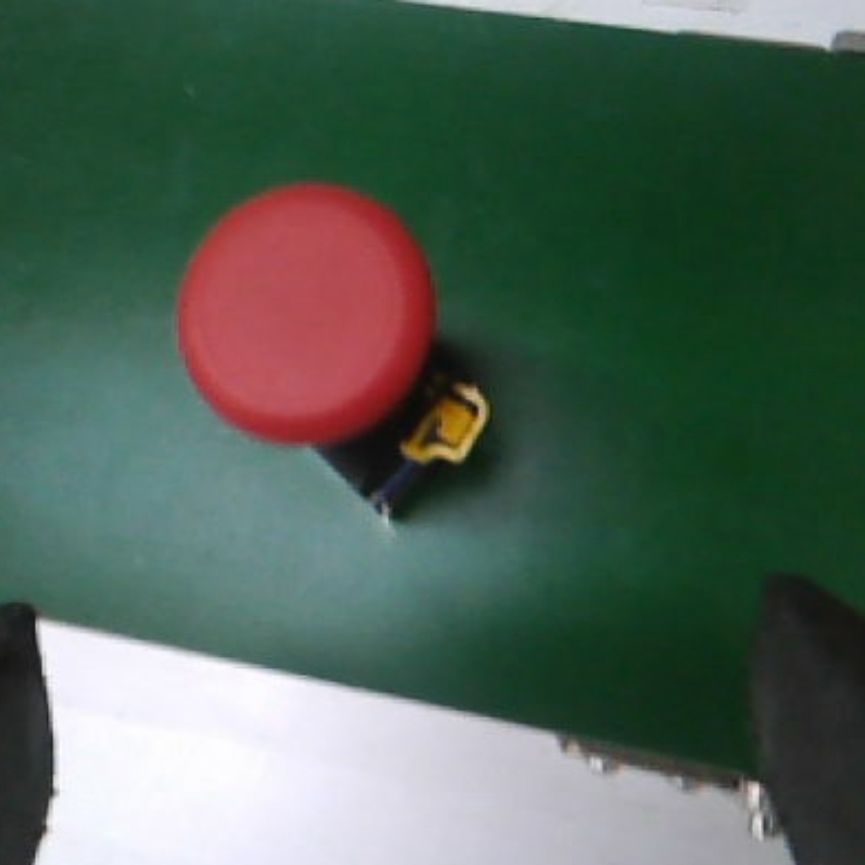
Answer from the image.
**Question:** The red button at column 307, row 312 on the left side of the tool? (Y/N)
**Answer:** Y

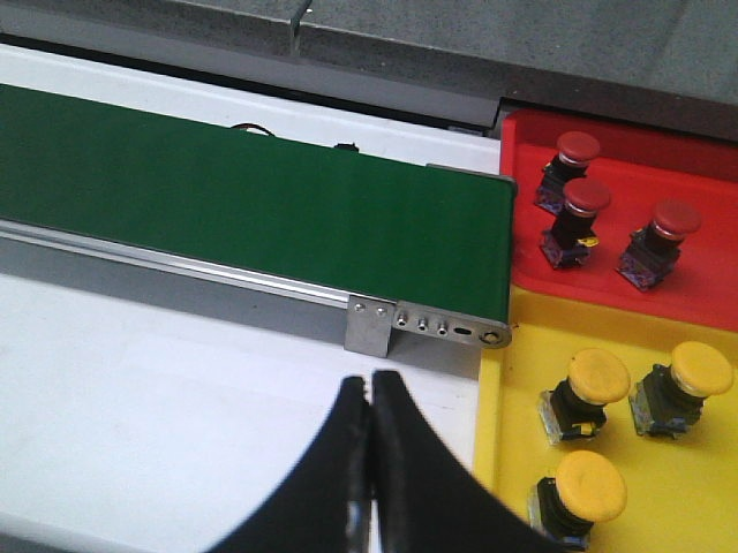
**Question:** The yellow tray at column 507, row 462 on the left side of the tool? (Y/N)
**Answer:** N

